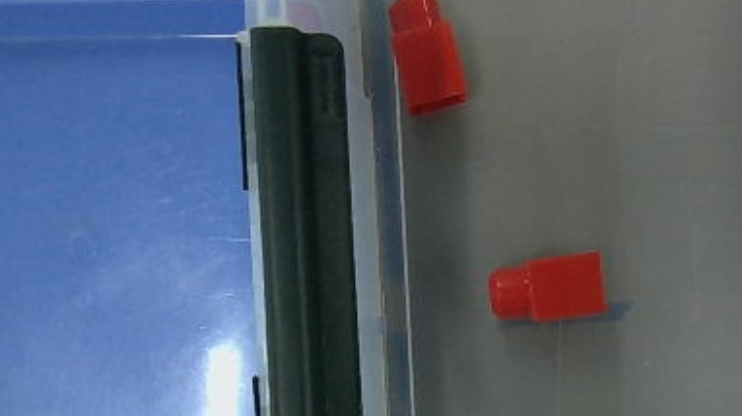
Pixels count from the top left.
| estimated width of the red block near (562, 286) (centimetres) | 3.1 |
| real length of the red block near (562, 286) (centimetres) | 5.8 |
